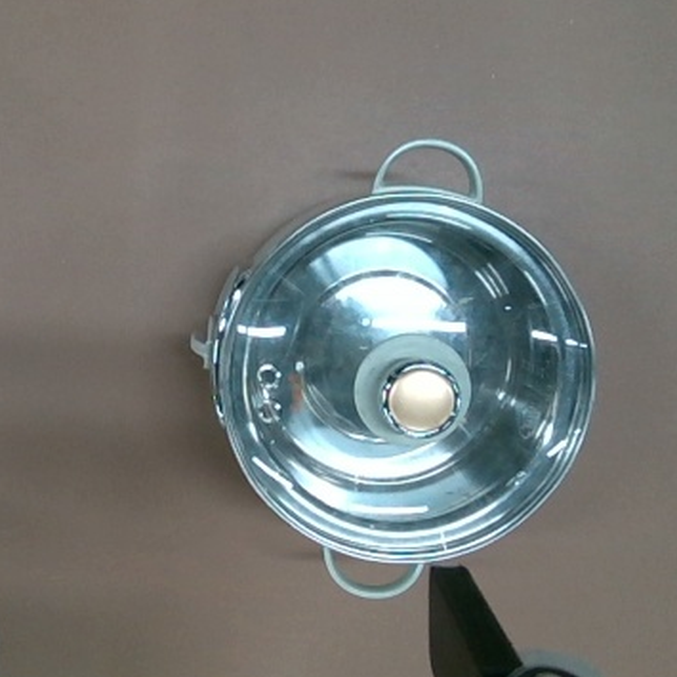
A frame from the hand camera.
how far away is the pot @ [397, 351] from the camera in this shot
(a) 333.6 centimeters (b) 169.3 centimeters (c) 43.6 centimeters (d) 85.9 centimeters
(c)
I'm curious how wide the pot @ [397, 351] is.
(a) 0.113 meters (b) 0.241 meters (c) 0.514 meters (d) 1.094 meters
(b)
